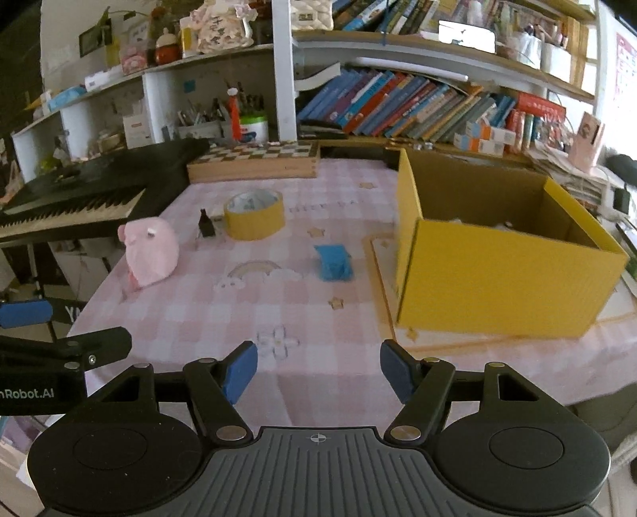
Is the yellow tape roll @ (255, 214) too wide for fingers limited to a 20 cm opening? nope
Starting from the yellow cardboard box @ (545, 278), which way in the image do you go to reach the wooden chessboard @ (246, 160): up or down? up
to bring the wooden chessboard @ (246, 160) to the yellow cardboard box @ (545, 278), closer to camera or farther from camera? closer
Across the image, toward the yellow cardboard box @ (545, 278), which way does the wooden chessboard @ (246, 160) need to go? Left or right? right
To get to the yellow tape roll @ (255, 214), which way along the depth axis does the wooden chessboard @ (246, 160) move, closer to the camera or farther from it? closer
From the camera's point of view, does the wooden chessboard @ (246, 160) need to move closer or farther to get to the pink plush pig @ (151, 243)? closer
Please say whether the yellow cardboard box @ (545, 278) appears left or right of the pink plush pig @ (151, 243) in the photo. right
In the photo, does the yellow cardboard box @ (545, 278) lie right or left of the yellow tape roll @ (255, 214)? right
